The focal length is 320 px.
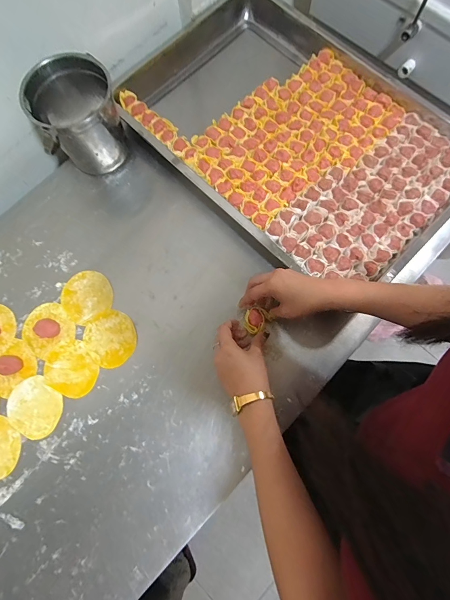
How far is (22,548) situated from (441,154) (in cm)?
88.1

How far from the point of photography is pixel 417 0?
57.6cm

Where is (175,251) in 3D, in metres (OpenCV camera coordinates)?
(-0.084, -0.082, 0.550)

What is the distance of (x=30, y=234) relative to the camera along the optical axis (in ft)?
1.86

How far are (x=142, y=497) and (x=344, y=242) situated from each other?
0.49 m

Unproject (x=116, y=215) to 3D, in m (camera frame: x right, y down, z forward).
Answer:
(-0.191, -0.149, 0.570)

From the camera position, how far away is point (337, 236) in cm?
51.6

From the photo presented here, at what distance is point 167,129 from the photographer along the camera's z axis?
0.58 m

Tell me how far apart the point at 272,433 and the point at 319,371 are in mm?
152

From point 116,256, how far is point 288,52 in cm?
53.0

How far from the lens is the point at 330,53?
59.7cm

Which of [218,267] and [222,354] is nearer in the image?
[222,354]

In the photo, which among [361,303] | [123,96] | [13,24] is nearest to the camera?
[361,303]

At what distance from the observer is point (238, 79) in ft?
2.30

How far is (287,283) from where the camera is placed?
434 millimetres

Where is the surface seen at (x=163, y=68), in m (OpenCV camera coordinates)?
(-0.145, -0.549, 0.766)

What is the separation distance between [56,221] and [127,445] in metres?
0.40

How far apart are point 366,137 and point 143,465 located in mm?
647

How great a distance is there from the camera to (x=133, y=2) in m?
0.55

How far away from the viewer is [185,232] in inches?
22.17

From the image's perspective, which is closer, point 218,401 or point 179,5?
point 218,401

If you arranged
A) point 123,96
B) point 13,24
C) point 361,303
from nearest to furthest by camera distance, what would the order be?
point 361,303, point 13,24, point 123,96
